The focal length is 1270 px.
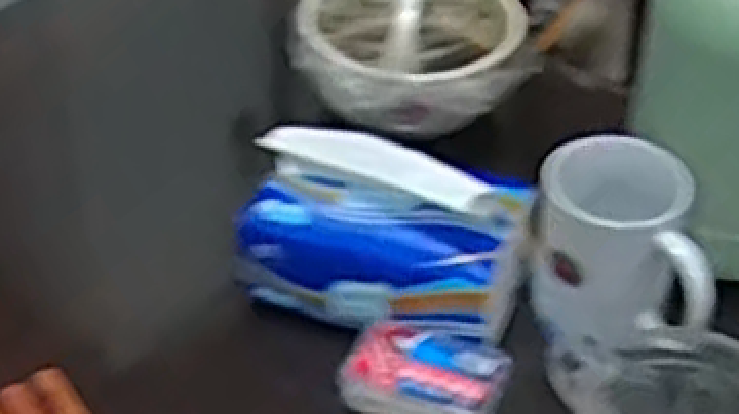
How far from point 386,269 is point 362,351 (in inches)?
1.96

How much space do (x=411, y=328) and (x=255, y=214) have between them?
0.114 m

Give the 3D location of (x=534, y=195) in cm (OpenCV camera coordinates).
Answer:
(9.8, -0.7, 75.2)

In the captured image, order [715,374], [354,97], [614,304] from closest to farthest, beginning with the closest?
[715,374] < [614,304] < [354,97]

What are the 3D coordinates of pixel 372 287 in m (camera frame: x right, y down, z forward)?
(0.002, 0.047, 0.743)

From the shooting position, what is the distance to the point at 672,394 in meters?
0.679

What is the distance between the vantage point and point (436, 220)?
723 millimetres

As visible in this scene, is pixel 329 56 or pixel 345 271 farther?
pixel 329 56

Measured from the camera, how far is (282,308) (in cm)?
78.0

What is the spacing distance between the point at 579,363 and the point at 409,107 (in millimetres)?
264

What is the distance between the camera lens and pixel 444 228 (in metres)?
0.723

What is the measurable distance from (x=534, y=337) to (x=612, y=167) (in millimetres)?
113

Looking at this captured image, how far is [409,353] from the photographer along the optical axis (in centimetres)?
72.2

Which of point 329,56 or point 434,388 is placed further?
point 329,56

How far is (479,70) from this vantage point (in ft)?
2.831

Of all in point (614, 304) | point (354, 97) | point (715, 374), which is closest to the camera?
point (715, 374)

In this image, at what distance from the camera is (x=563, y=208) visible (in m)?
0.732

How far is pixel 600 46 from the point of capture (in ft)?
4.286

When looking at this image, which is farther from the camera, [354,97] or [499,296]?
[354,97]

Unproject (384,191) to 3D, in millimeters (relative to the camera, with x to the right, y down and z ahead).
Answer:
(9, -9, 728)

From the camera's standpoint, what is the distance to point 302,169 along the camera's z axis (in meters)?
0.763

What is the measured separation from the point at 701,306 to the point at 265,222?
25.8 centimetres

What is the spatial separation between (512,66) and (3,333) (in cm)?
70.3
